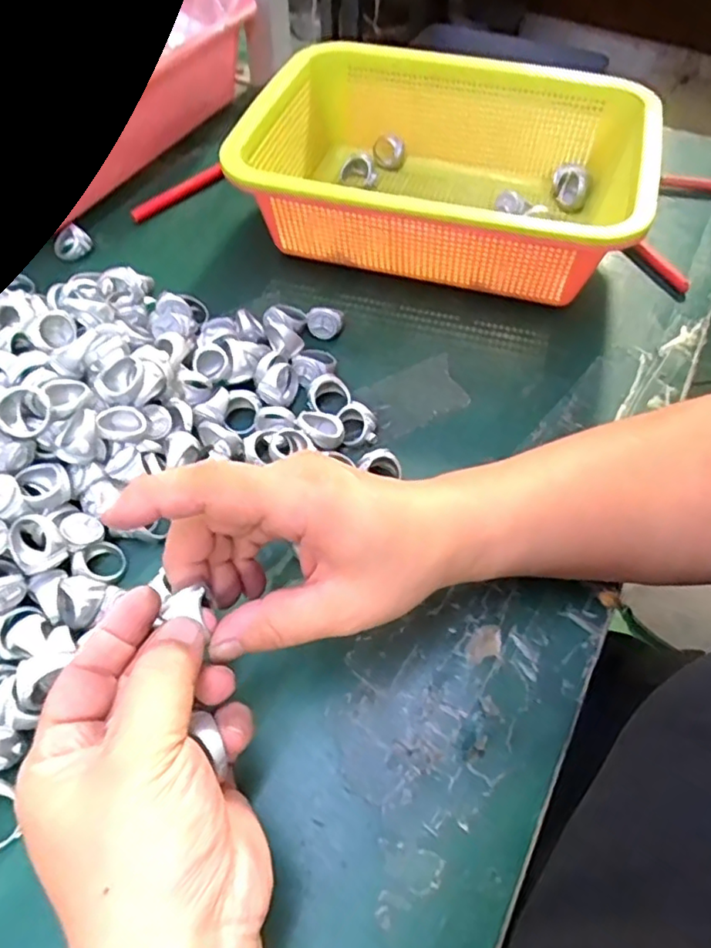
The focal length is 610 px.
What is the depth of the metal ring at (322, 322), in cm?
39.6
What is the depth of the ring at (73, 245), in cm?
44.7
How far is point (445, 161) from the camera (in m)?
0.388
